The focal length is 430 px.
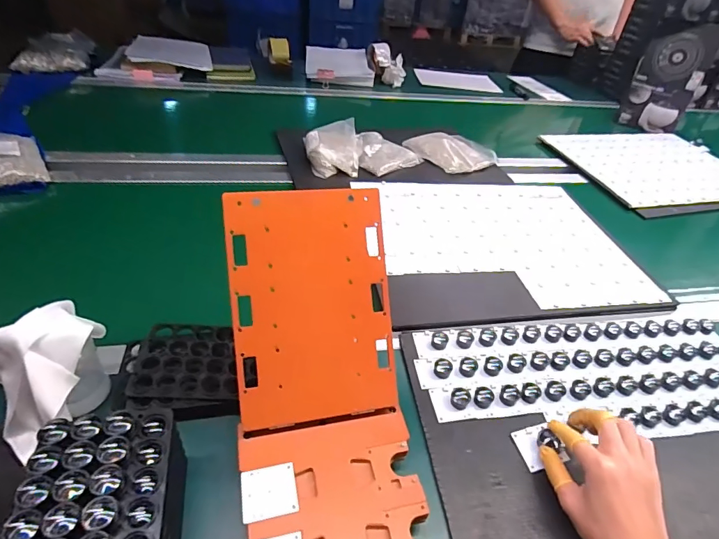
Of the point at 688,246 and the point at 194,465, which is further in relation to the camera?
the point at 688,246

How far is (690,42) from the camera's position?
3.758ft

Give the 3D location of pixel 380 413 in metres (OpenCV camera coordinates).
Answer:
(0.023, 0.154, 0.457)

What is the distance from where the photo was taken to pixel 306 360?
433 millimetres

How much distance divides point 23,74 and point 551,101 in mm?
1531

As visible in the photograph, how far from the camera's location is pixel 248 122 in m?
1.399

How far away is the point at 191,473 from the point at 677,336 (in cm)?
67.0

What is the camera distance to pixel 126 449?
0.342 m

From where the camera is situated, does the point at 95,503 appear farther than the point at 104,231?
No

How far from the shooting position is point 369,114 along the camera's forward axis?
4.619 ft

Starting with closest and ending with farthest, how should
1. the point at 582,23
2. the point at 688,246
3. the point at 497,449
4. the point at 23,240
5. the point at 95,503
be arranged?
the point at 95,503, the point at 497,449, the point at 23,240, the point at 688,246, the point at 582,23

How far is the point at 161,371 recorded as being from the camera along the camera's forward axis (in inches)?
18.64

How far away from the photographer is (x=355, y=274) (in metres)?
0.447

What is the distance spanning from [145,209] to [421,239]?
55.8 centimetres

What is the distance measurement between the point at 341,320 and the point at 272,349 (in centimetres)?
7.5

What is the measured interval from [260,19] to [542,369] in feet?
7.514

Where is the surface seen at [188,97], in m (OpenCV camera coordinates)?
(-0.518, -0.521, 1.308)

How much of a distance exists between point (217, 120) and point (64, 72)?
1.332 ft

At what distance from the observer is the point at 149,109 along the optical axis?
1311mm

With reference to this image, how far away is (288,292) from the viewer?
428mm

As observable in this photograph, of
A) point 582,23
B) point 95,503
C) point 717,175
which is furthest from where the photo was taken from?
point 582,23

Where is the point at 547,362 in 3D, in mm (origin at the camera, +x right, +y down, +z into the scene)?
(246, 122, 555)

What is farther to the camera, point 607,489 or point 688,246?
point 688,246
